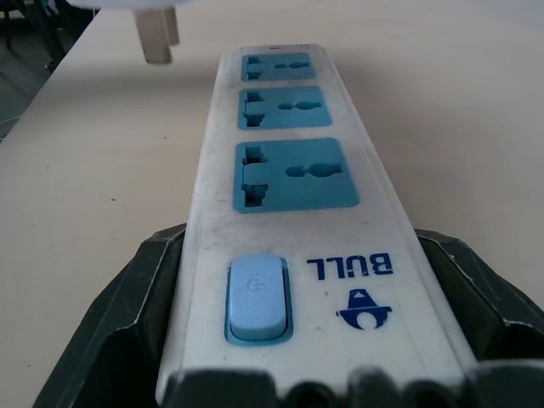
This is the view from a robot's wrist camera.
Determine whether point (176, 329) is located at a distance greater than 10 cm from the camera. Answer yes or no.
No

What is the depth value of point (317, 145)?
Approximately 10.0 cm

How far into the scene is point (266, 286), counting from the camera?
Approximately 6.6 cm

